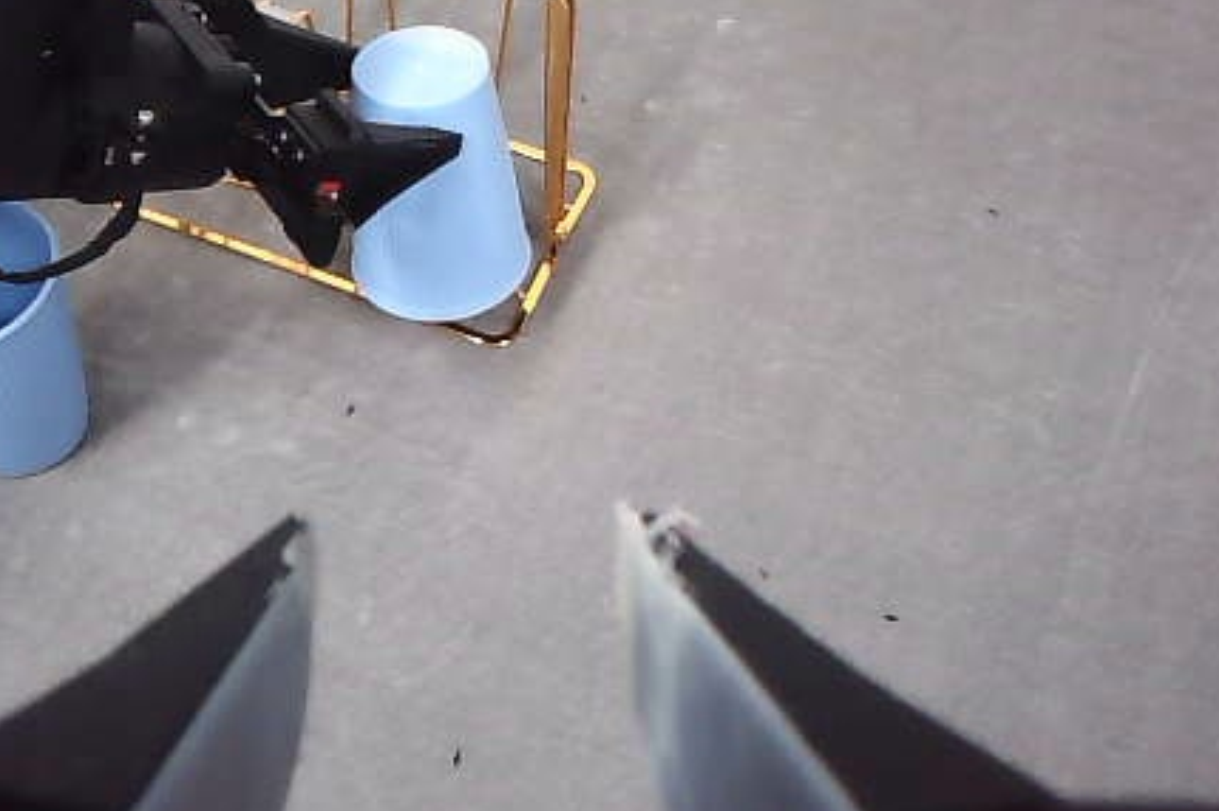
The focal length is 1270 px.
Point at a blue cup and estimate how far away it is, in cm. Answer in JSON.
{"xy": [446, 248], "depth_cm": 53.2}
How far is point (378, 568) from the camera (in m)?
0.53
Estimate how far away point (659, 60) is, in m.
0.72
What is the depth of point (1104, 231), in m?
0.65
